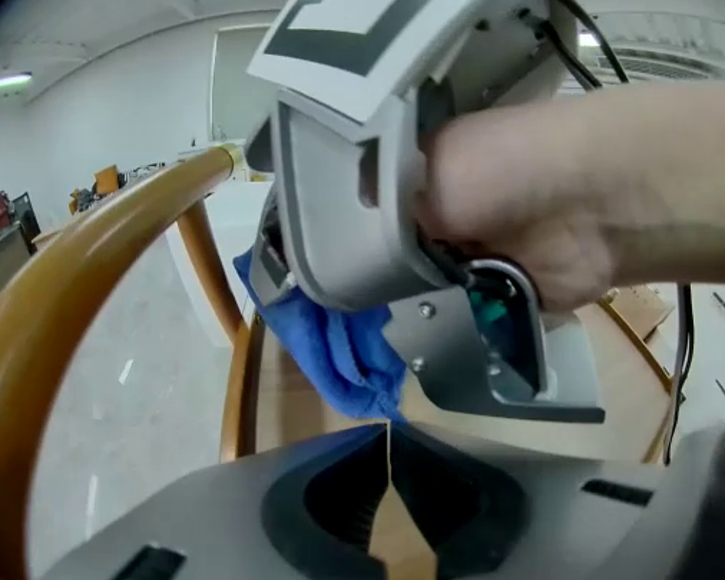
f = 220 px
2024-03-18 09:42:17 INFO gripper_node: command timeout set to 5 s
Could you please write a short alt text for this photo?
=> A hand holds a grey gripper device beside a blue cloth and a wooden frame.
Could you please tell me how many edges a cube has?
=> Twelve edges
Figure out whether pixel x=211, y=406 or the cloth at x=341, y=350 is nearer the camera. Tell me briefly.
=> The cloth at x=341, y=350 is closer to the camera.
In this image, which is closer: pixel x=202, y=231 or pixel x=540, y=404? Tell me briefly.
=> That would be pixel x=540, y=404.
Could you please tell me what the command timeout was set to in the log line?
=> 5 s
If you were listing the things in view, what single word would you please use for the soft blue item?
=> Cloth
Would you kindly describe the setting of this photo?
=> It is an indoor room with white walls, a pale floor and bright ceiling lights.
